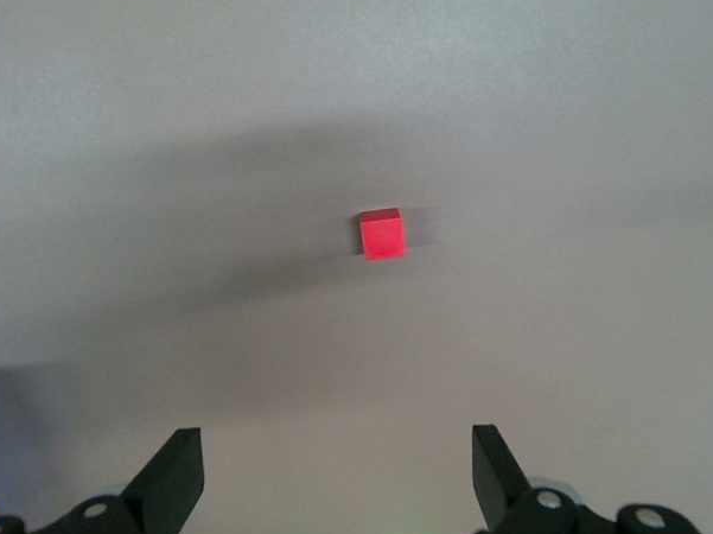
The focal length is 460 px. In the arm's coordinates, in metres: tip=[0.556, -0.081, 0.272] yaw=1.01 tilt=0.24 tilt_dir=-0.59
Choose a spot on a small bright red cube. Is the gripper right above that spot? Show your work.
Small bright red cube: at (380, 227)
Going straight down, the gripper lands at: (354, 227)
Error right in the image ≈ 0.022 m
Error up in the image ≈ 0.009 m
Image right, in the arm's axes = (cos(yaw), sin(yaw)) = (cos(1.01), sin(1.01)) = (0.532, 0.847)
Image up, in the arm's axes = (-sin(yaw), cos(yaw)) = (-0.847, 0.532)
Move = error right · image right + error up · image up = 0.022 · (0.532, 0.847) + 0.009 · (-0.847, 0.532) = (0.004, 0.023) m
Target = tip + move = (0.556, -0.081) + (0.004, 0.023) = (0.560, -0.058) m
Distance to move = √(0.004² + 0.023²) = 0.023 m
Lined up (within 0.02 m)? 0.023 ≥ 0.02, so no
